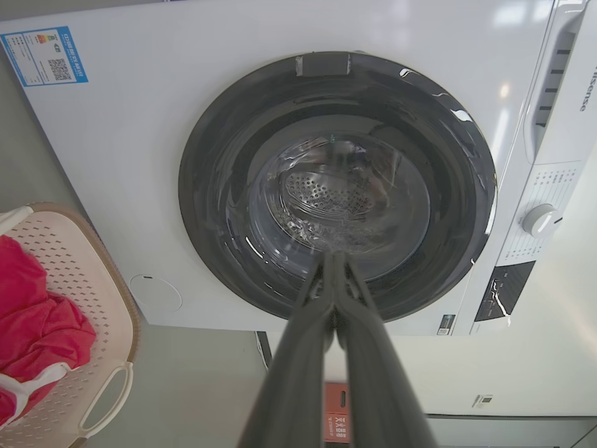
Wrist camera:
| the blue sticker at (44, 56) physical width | 8.1 centimeters |
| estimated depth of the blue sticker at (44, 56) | 45.5 centimeters |
